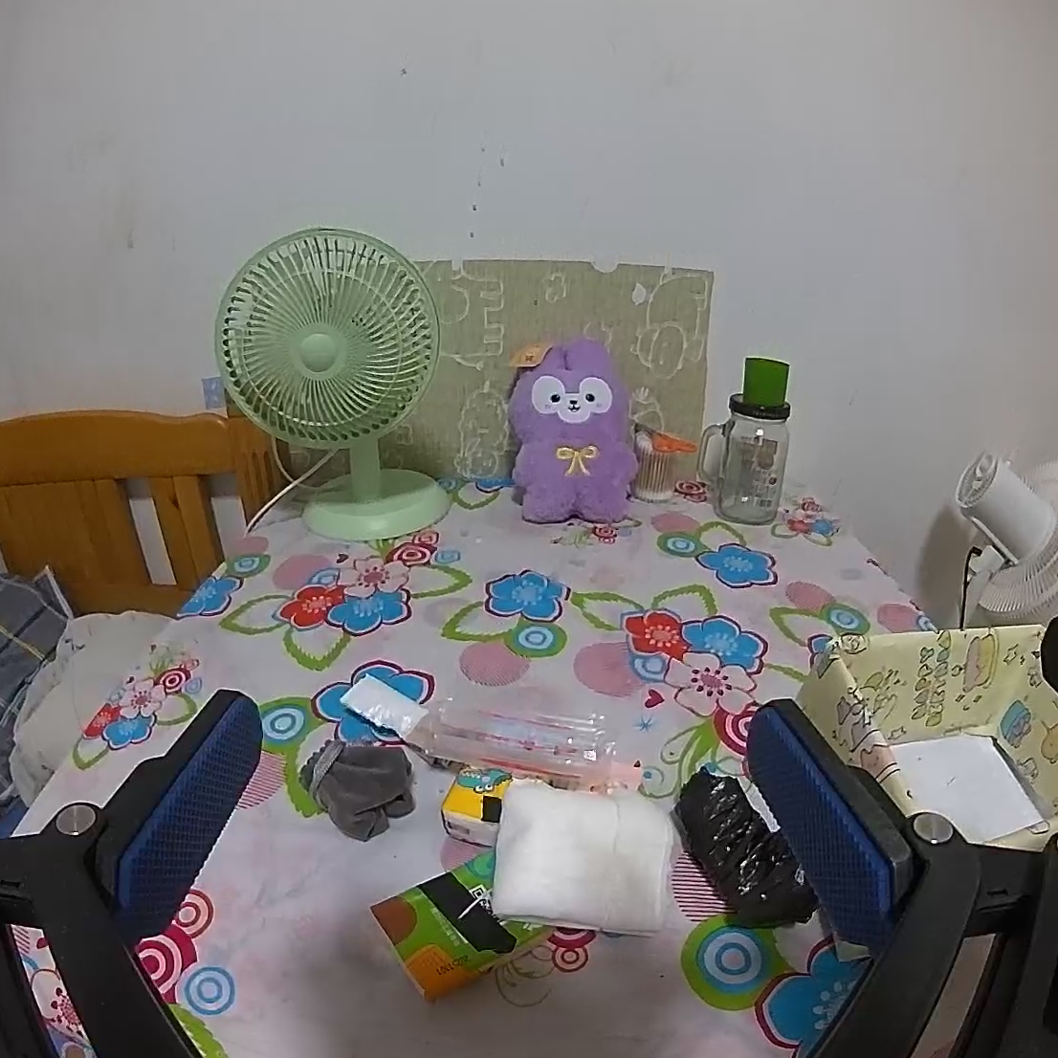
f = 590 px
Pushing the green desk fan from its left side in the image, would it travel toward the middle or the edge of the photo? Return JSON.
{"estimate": "the middle"}
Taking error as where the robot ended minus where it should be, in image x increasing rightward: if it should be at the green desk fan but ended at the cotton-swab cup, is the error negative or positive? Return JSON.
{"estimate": "positive"}
